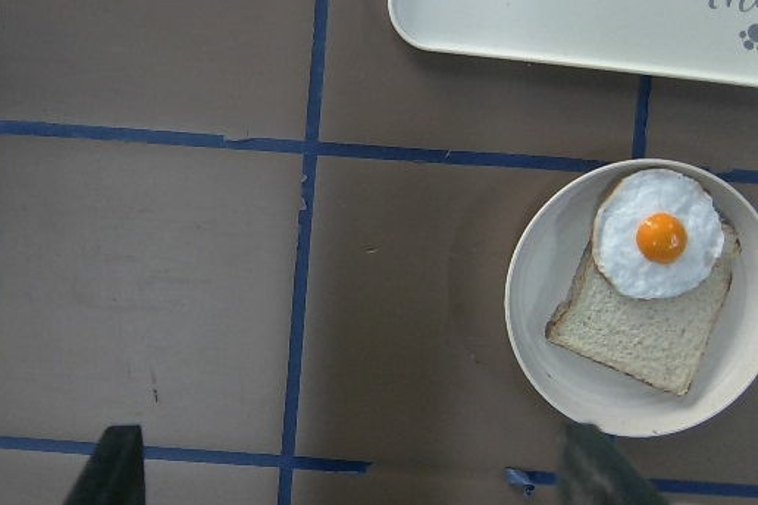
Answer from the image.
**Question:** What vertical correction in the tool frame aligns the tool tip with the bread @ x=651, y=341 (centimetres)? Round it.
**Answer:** down 8 cm

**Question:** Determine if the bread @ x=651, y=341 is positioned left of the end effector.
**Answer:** no

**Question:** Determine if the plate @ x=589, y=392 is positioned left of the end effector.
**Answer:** no

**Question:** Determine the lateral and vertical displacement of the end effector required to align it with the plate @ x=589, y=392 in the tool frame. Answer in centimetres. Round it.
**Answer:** right 21 cm and down 12 cm

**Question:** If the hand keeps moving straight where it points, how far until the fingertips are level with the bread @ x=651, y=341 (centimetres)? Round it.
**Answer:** 32 cm

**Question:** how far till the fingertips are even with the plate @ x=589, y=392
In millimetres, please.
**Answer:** 329 mm

